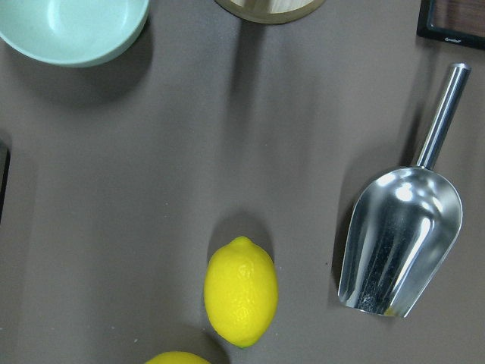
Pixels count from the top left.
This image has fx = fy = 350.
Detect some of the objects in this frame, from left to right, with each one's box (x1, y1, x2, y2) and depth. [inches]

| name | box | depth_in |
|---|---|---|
| mint green bowl | [0, 0, 149, 67] | 12.8 |
| yellow lemon | [204, 237, 278, 347] | 10.9 |
| metal scoop | [338, 64, 471, 317] | 12.6 |
| black plastic object | [417, 0, 485, 49] | 13.7 |

